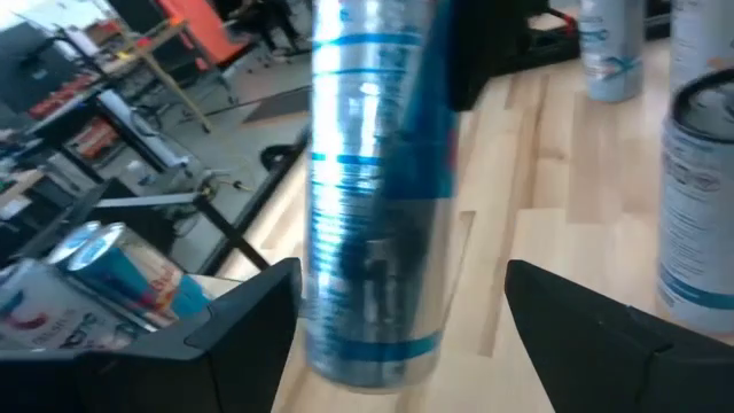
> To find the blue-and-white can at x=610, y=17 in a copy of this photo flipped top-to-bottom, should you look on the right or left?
right
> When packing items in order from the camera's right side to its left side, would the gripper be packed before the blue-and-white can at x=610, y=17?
no
